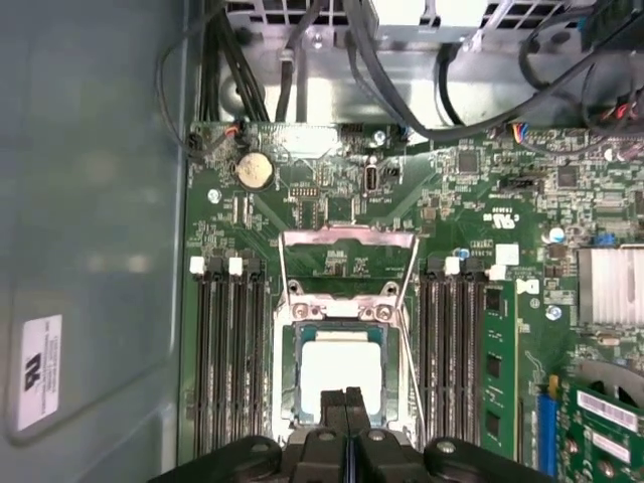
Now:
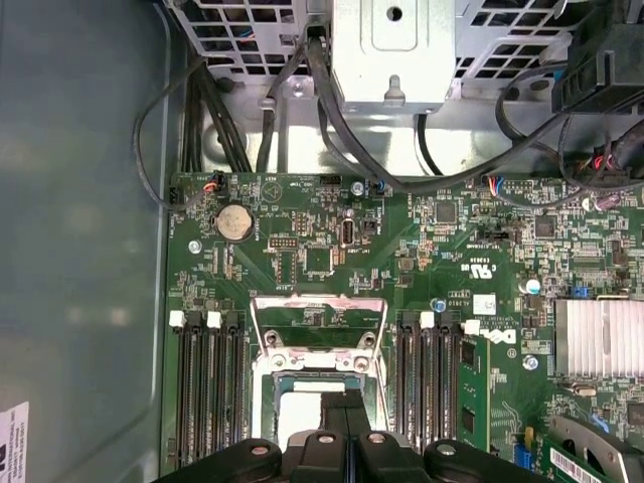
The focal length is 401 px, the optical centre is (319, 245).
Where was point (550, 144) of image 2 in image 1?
[574, 91]
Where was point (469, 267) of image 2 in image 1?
[491, 217]
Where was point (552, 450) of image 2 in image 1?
[580, 393]
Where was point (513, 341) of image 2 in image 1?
[536, 291]
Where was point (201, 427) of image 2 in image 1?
[221, 378]
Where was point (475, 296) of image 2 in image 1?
[498, 246]
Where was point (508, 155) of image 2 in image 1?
[533, 101]
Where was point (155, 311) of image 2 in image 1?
[174, 260]
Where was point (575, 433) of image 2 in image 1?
[605, 373]
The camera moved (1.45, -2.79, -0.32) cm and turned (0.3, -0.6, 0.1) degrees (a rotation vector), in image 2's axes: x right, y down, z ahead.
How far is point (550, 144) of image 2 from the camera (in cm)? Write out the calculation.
Same point in image 1: (574, 91)
Lens distortion: small
With the camera's turn undone = (574, 91) rotated by (-0.3, 0.6, -0.1) degrees = (579, 92)
Shift in y = 92 - 144 = -52 px
Pixels from centre = 92 - 245 = -153 px
Depth = (focal length × move down - pixels from centre × move ahead) / shift = (401 × (-2.79) - (-153) × (-0.32)) / (-52) = (-1118.79 - 48.96) / (-52) = -1167.75 / (-52) = 22.5 cm
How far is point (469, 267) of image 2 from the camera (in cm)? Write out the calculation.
Same point in image 1: (491, 217)
Lens distortion: small
With the camera's turn undone = (491, 217) rotated by (-0.3, 0.6, -0.1) degrees = (496, 219)
Shift in y = 219 - 267 = -48 px
Pixels from centre = 219 - 245 = -26 px
Depth = (focal length × move down - pixels from centre × move ahead) / shift = (401 × (-2.79) - (-26) × (-0.32)) / (-48) = (-1118.79 - 8.32) / (-48) = -1127.11 / (-48) = 23.5 cm
